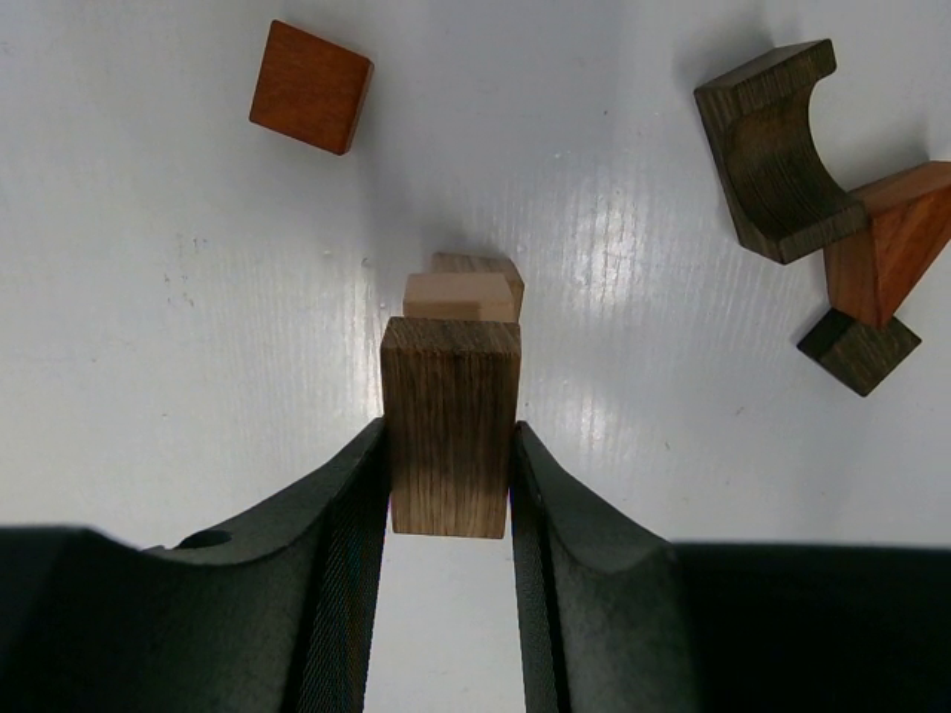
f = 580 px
- If a laser pointer's dot moved from the dark arch block at 774,149 to the dark brown cuboid at 450,401 on a screen displaying this picture, would it travel right or left?
- left
- Scanning sideways across the image, starting from which edge, left or right, would the dark arch block at 774,149 turn up sooner?
- right
- If the image were mirrored left-to-right, which side would the tan stacked blocks at 464,293 be on relative to the reddish wedge at 892,238, left or right?
- right
- With two side-by-side cameras at this spot, which would have the smaller pixel offset between views: the dark brown cuboid at 450,401 or the small dark cube at 858,349?
- the small dark cube
- If the wrist turned the camera away from the reddish-brown cube at 308,88, would it be turning left or right?
- right
- Pushing the reddish-brown cube at 308,88 from its right side in the image, would it travel toward the edge or the middle of the photo?
- the edge
